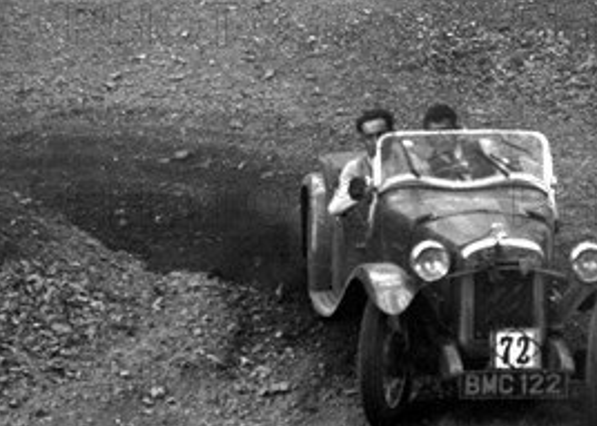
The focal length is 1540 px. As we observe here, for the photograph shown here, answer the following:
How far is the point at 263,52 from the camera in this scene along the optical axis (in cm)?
1806

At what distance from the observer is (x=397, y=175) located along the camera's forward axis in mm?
10150

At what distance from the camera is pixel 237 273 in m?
12.4

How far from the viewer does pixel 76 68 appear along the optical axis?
17.8m

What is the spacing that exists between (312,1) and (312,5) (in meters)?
0.23

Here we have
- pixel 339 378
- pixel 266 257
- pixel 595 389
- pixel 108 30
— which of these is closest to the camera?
pixel 595 389

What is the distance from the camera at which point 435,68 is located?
17680mm

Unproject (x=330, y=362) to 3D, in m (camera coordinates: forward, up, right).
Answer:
(10.62, -1.02, 0.22)

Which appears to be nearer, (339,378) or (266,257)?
(339,378)

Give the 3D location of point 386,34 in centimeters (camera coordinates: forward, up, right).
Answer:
(1865, 217, 107)

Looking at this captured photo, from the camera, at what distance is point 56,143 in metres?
15.1

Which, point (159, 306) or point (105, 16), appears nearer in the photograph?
point (159, 306)

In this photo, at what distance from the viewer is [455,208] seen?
31.9ft

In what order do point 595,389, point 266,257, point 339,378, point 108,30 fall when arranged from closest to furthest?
point 595,389
point 339,378
point 266,257
point 108,30

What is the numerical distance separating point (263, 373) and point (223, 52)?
7952 millimetres

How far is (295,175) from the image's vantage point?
14287 mm

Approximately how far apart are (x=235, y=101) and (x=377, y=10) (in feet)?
12.2

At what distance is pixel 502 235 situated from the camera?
924 centimetres

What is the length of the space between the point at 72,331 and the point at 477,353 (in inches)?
143

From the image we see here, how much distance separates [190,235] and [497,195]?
3847mm

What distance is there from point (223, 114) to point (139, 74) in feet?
5.78

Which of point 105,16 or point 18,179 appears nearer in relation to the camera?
point 18,179

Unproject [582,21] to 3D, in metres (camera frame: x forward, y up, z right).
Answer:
(18.97, 2.37, 3.51)
